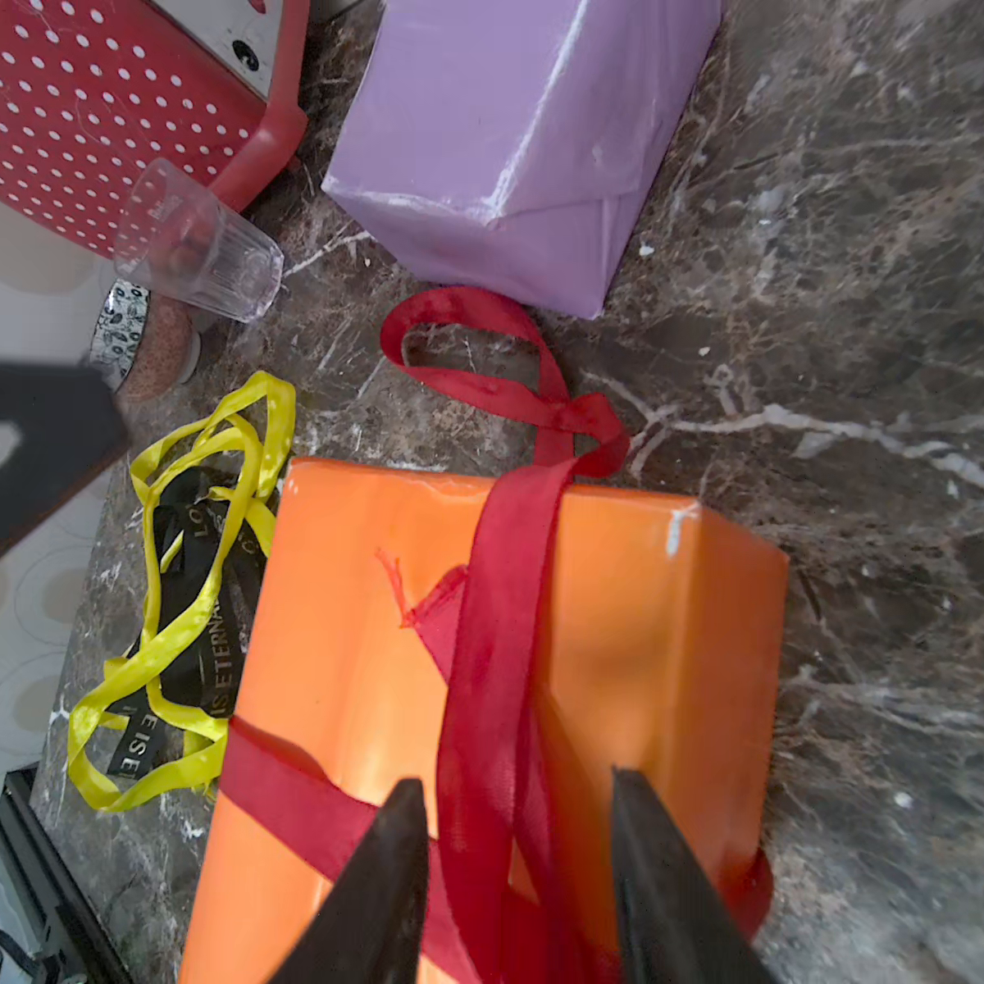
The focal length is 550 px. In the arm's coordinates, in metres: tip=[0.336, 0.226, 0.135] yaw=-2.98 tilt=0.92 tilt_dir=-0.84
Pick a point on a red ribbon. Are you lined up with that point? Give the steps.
Red ribbon: pixel (498, 646)
Spot straight below the gripper: (564, 786)
Error right in the picture ≈ -0.011 m
Error up in the picture ≈ 0.024 m
Picture right, in the arm's axes = (cos(yaw), sin(yaw)) = (cos(-2.98), sin(-2.98)) = (-0.987, -0.161)
Picture up, in the arm's axes = (-sin(yaw), cos(yaw)) = (0.161, -0.987)
Move = error right × picture right + error up × picture up = -0.011 × (-0.987, -0.161) + 0.024 × (0.161, -0.987) = (0.015, -0.022) m
New position = tip + move = (0.336, 0.226) + (0.015, -0.022) = (0.351, 0.204) m
Distance to move = √(0.015² + (-0.022)²) = 0.027 m
Lined up (within 0.02 m)? 0.027 ≥ 0.02, so no
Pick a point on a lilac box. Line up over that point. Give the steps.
Lilac box: pixel (518, 126)
Spot straight below the gripper: (564, 786)
Error right in the picture ≈ -0.032 m
Error up in the picture ≈ 0.193 m
Picture right, in the arm's axes = (cos(yaw), sin(yaw)) = (cos(-2.98), sin(-2.98)) = (-0.987, -0.161)
Picture up, in the arm's axes = (-sin(yaw), cos(yaw)) = (0.161, -0.987)
Move = error right × picture right + error up × picture up = -0.032 × (-0.987, -0.161) + 0.193 × (0.161, -0.987) = (0.063, -0.185) m
New position = tip + move = (0.336, 0.226) + (0.063, -0.185) = (0.399, 0.041) m
Distance to move = √(0.063² + (-0.185)²) = 0.195 m
Lined up before the move (within 0.02 m)? 0.195 ≥ 0.02, so no
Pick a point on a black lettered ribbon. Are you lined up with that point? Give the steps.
Black lettered ribbon: pixel (209, 640)
Spot straight below the gripper: (564, 786)
Error right in the picture ≈ -0.329 m
Error up in the picture ≈ 0.028 m
Picture right, in the arm's axes = (cos(yaw), sin(yaw)) = (cos(-2.98), sin(-2.98)) = (-0.987, -0.161)
Picture up, in the arm's axes = (-sin(yaw), cos(yaw)) = (0.161, -0.987)
Move = error right × picture right + error up × picture up = -0.329 × (-0.987, -0.161) + 0.028 × (0.161, -0.987) = (0.329, 0.025) m
New position = tip + move = (0.336, 0.226) + (0.329, 0.025) = (0.665, 0.251) m
Distance to move = √(0.329² + 0.025²) = 0.330 m
Lined up (within 0.02 m)? 0.330 ≥ 0.02, so no
